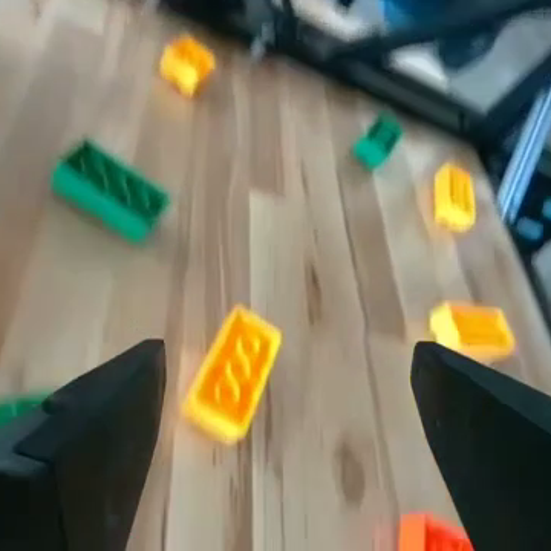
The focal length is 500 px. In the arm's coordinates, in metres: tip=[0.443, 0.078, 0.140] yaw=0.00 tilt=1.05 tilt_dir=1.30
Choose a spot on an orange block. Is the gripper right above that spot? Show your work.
Orange block: pixel (230, 372)
Spot straight below the gripper: (129, 509)
Error right in the image: about 0.038 m
Error up in the image: about 0.066 m
Image right, in the arm's axes = (cos(yaw), sin(yaw)) = (cos(0.00), sin(0.00)) = (1.000, 0.000)
Image up, in the arm's axes = (-sin(yaw), cos(yaw)) = (0.000, 1.000)
Move = error right * image right + error up * image up = 0.038 * (1.000, 0.000) + 0.066 * (0.000, 1.000) = (0.038, 0.066) m
Goal = tip + move = (0.443, 0.078) + (0.038, 0.066) = (0.481, 0.144) m
Length of the move = sqrt(0.038^2 + 0.066^2) = 0.076 m
Lined up (within 0.02 m)? 0.076 >= 0.02, so no
